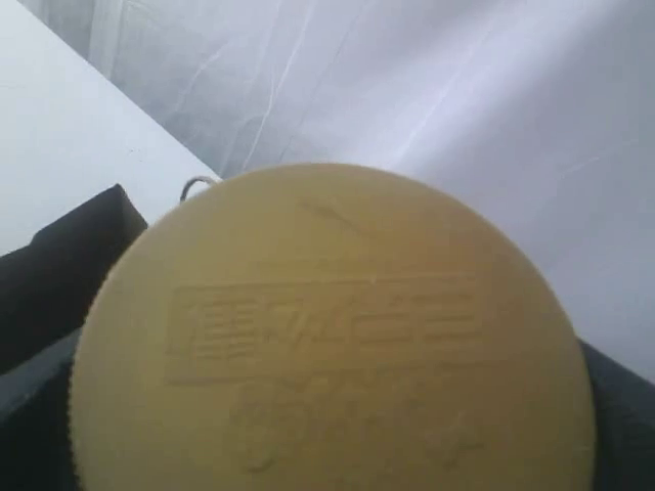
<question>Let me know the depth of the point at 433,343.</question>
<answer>Estimated at 7.0 cm.</answer>
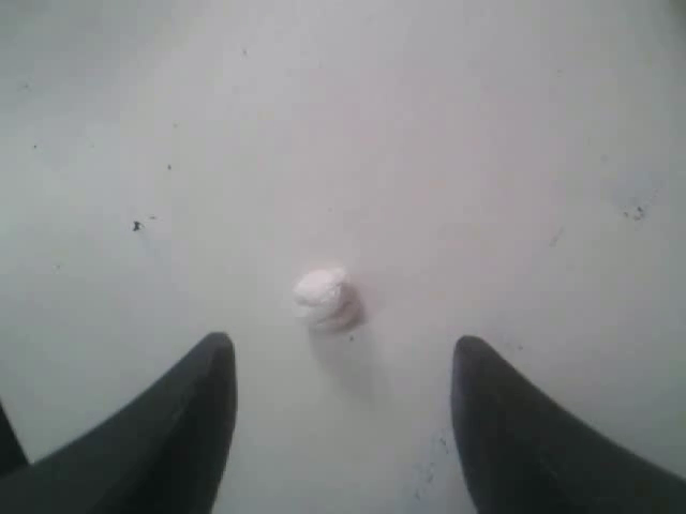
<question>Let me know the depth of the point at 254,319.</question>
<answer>Estimated at 18.3 cm.</answer>
